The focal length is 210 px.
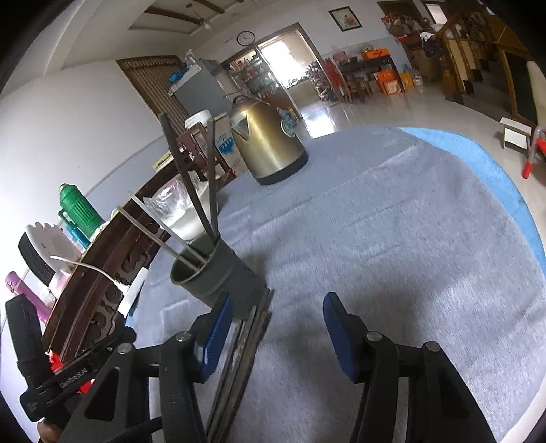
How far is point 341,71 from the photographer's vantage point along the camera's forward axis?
9.689 feet

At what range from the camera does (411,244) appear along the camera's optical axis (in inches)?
8.24

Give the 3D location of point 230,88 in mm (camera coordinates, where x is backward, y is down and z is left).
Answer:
(-2662, -2455, 728)

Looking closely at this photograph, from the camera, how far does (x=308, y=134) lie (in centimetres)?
286.7

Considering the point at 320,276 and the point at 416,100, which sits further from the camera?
the point at 416,100

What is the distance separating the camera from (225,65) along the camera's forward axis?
10.751 ft

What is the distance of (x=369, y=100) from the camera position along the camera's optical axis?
2.92 m

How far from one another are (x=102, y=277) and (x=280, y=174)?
0.58m

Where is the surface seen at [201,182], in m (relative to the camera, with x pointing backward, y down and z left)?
(-0.544, -0.161, 0.208)

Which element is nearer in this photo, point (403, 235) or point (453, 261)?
point (453, 261)

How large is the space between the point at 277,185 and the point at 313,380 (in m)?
0.44

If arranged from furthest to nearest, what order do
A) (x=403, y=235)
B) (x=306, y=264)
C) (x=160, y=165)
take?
1. (x=160, y=165)
2. (x=306, y=264)
3. (x=403, y=235)

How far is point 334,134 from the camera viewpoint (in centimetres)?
58.7

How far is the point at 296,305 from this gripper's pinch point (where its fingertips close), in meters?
0.12

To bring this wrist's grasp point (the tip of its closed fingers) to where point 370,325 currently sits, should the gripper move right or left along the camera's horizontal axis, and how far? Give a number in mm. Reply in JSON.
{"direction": "right", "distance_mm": 90}

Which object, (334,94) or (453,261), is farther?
(334,94)

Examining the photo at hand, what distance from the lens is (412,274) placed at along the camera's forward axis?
186 millimetres

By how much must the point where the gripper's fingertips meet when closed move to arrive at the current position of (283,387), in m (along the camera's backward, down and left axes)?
(-0.044, 0.112, -0.006)

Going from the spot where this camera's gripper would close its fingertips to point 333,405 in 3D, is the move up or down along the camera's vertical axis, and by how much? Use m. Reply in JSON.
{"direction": "down", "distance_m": 0.110}

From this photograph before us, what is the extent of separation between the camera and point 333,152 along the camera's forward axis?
1.590 feet

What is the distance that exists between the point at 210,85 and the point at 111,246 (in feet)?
9.31

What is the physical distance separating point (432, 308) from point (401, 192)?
7.41 inches

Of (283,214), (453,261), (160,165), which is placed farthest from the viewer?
(160,165)

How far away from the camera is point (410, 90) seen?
2.50m

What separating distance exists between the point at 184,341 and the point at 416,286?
207 millimetres

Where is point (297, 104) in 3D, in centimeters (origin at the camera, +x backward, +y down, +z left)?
(-410.3, -316.8, -49.8)

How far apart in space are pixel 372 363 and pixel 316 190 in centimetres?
37.0
